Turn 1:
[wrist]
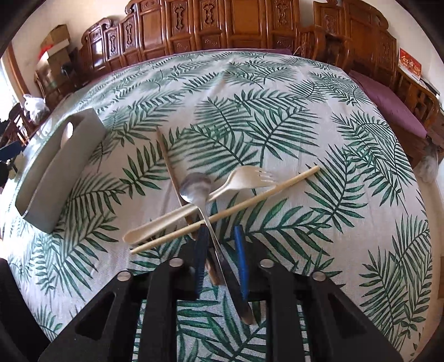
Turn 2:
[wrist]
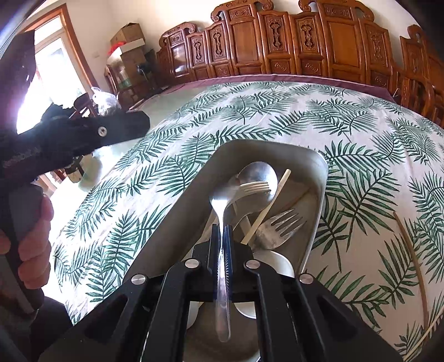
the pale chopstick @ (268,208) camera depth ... 15.2 centimetres
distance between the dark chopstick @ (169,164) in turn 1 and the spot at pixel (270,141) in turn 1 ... 11.5 centimetres
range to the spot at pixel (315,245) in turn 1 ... 11.9 centimetres
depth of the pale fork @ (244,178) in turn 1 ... 13.5 centimetres
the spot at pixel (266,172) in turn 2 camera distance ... 15.6 centimetres
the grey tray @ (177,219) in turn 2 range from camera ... 15.8 centimetres
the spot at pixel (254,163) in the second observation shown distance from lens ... 16.5 centimetres
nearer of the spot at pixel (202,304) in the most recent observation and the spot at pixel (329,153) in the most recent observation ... the spot at pixel (202,304) in the most recent observation
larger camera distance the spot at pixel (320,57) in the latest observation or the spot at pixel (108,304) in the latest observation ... the spot at pixel (320,57) in the latest observation
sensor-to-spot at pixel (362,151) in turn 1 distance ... 16.6 centimetres
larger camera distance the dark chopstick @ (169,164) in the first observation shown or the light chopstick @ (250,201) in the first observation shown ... the dark chopstick
